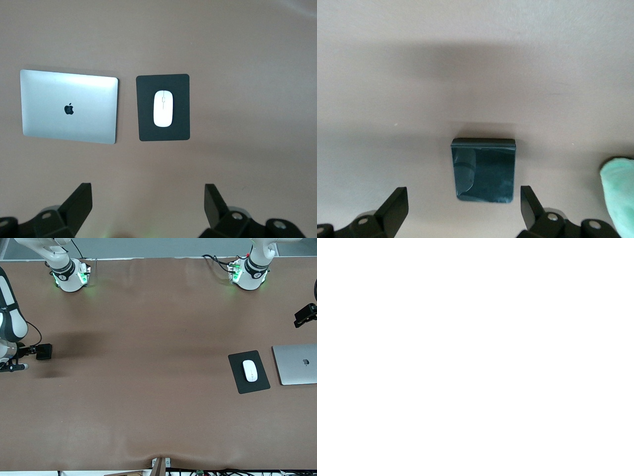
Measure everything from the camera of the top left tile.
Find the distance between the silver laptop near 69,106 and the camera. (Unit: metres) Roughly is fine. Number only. 0.60
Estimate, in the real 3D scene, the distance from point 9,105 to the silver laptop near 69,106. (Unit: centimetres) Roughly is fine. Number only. 20
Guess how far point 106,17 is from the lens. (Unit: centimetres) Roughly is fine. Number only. 56
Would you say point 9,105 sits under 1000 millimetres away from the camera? Yes.
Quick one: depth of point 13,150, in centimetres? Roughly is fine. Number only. 64
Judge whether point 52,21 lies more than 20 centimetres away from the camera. Yes.
